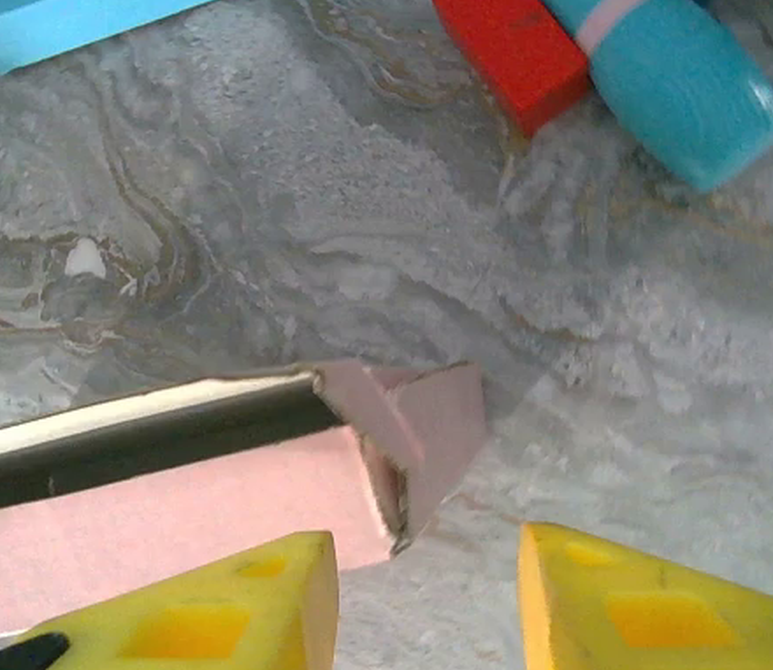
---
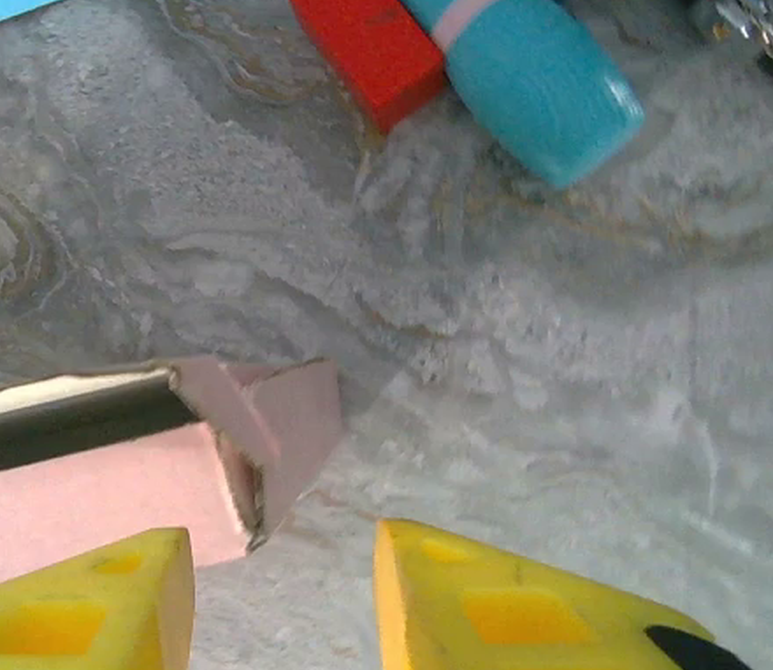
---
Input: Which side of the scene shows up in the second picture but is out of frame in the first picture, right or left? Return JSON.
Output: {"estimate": "right"}
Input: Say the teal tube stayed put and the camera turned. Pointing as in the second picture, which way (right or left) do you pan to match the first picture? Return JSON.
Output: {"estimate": "left"}
